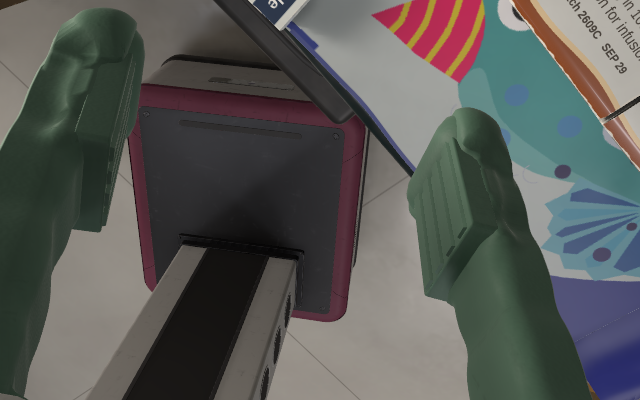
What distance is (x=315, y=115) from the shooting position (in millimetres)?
871

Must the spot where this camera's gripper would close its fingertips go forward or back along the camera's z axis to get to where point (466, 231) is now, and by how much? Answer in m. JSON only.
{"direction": "back", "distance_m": 0.026}

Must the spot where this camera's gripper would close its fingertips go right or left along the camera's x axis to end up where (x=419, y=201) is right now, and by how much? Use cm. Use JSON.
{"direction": "right", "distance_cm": 3.1}

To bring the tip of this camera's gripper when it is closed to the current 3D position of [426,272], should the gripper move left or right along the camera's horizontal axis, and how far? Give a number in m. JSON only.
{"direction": "right", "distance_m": 0.029}

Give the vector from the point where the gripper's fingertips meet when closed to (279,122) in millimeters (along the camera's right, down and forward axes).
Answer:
(-54, -99, 748)

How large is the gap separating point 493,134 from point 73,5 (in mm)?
1142

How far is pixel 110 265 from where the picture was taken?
4.596 ft

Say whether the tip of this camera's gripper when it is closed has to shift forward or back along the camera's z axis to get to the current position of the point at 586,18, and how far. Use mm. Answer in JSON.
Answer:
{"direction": "forward", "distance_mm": 80}

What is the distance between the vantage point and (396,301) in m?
1.323

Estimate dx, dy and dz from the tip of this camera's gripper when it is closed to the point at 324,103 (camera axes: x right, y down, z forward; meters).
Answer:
(0.012, -0.091, 0.522)

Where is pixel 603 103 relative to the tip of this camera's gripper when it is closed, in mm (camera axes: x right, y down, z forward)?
(118, -20, 94)

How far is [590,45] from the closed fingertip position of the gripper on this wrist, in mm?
143

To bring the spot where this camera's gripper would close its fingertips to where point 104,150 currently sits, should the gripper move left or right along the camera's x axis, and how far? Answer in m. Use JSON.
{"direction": "left", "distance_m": 0.028}

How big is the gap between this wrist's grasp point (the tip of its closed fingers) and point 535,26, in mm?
131

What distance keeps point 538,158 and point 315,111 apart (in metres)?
0.536

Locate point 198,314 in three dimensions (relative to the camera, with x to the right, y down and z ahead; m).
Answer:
(-0.178, 0.168, 0.855)

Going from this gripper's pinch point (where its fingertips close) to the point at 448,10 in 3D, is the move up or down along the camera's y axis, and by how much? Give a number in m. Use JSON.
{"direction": "up", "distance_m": 0.089}

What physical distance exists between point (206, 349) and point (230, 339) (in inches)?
1.44

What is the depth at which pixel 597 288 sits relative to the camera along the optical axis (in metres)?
0.405

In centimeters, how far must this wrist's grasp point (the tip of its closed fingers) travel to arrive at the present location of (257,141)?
77.8
